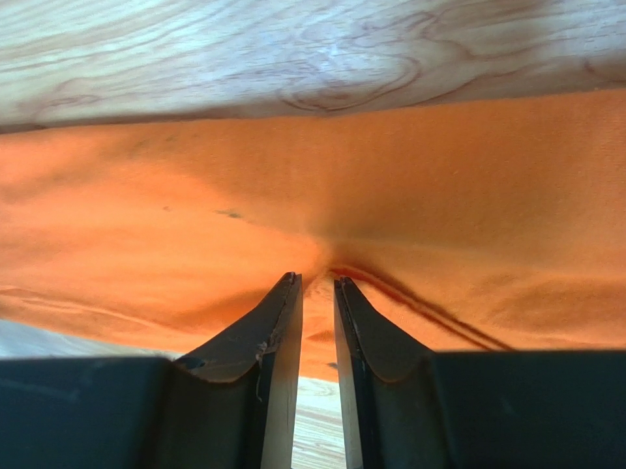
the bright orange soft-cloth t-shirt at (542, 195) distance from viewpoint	11 cm
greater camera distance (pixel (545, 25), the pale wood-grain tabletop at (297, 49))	the pale wood-grain tabletop at (297, 49)
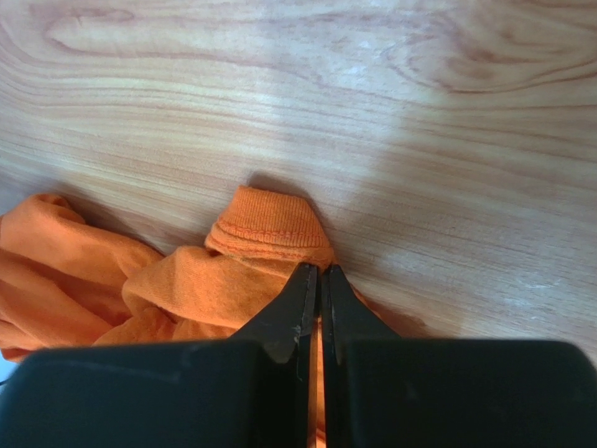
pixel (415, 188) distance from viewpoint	11 cm
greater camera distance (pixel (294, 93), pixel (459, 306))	pixel (459, 306)
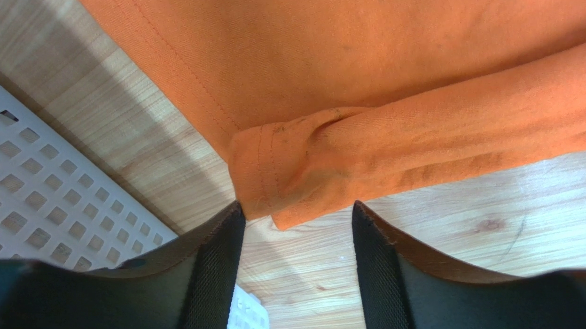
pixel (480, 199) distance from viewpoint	17 cm
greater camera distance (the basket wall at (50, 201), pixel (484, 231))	pixel (484, 231)
